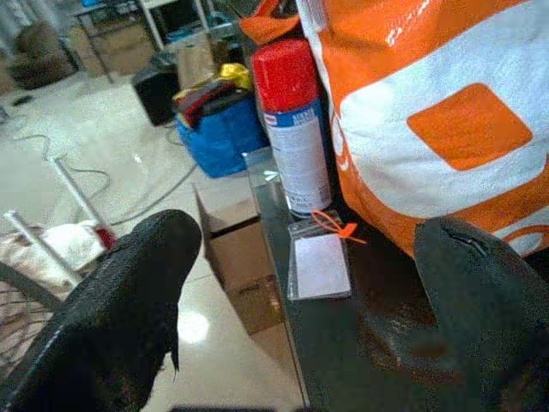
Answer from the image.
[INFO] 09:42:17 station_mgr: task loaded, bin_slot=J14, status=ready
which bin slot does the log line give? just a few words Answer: Bin slot J14
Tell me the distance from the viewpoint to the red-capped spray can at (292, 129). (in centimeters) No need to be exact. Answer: Approximately 36 cm.
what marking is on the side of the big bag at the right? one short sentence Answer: It has an orange diamond-like shape on a white area.
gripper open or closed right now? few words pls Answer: It's open
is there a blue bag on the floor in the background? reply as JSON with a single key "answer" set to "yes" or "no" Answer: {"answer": "yes"}
